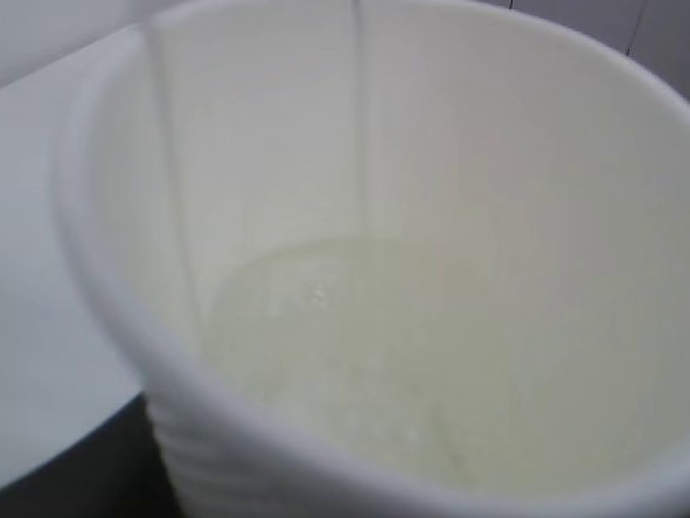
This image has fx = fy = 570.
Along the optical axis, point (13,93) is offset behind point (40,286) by 177 millimeters.
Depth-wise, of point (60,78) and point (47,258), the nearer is point (47,258).
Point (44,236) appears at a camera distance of 337 millimeters.
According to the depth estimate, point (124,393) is 255 millimeters from the camera.
